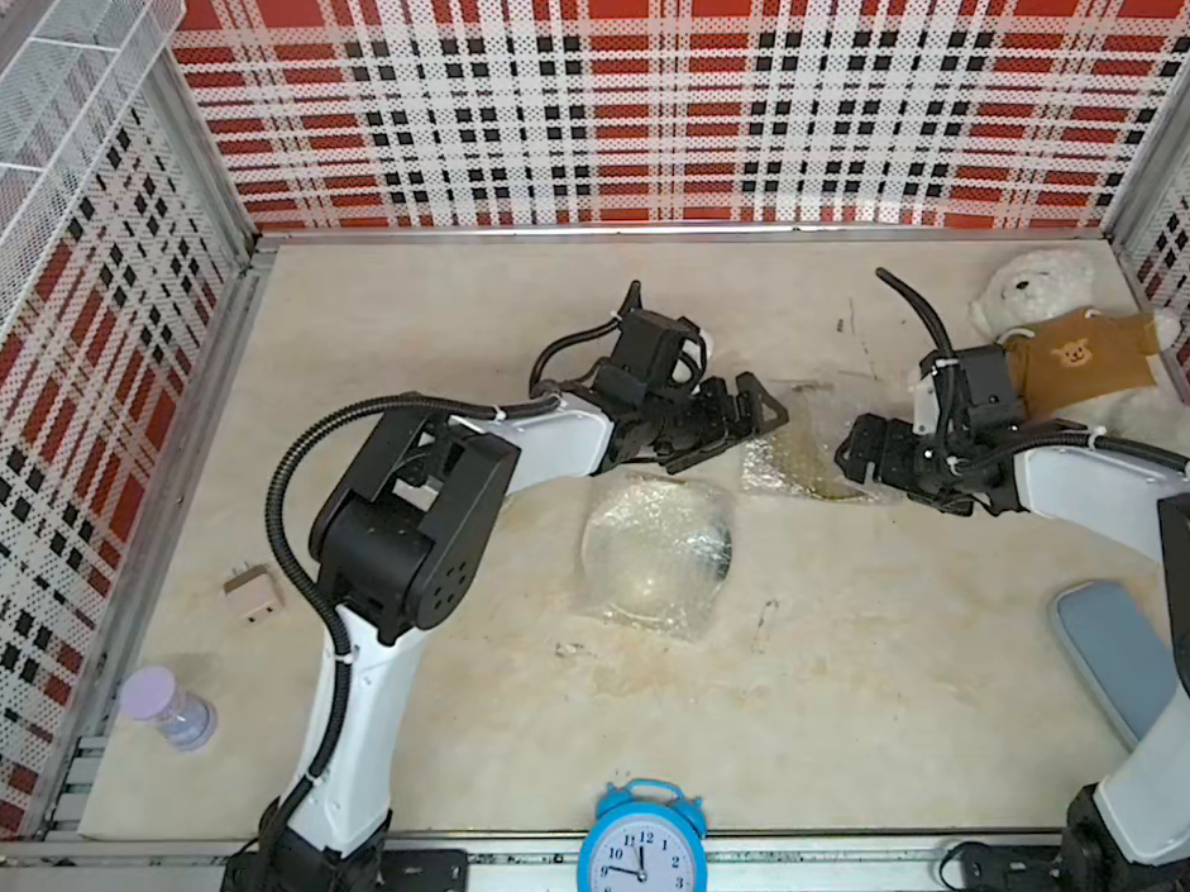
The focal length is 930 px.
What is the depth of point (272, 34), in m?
1.043
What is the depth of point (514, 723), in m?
0.843
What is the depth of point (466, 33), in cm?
105.2
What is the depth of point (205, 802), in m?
0.803
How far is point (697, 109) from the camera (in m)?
1.147
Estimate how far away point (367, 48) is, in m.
1.068
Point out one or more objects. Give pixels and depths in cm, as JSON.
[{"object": "yellow patterned plate", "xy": [807, 462], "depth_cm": 98.7}, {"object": "white teddy bear brown shirt", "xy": [1075, 361], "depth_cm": 99.6}, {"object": "blue alarm clock", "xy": [641, 858], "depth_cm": 74.6}]
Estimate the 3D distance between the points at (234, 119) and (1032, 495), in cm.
97.0
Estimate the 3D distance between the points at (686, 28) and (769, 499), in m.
0.533
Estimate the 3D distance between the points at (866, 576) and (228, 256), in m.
0.909
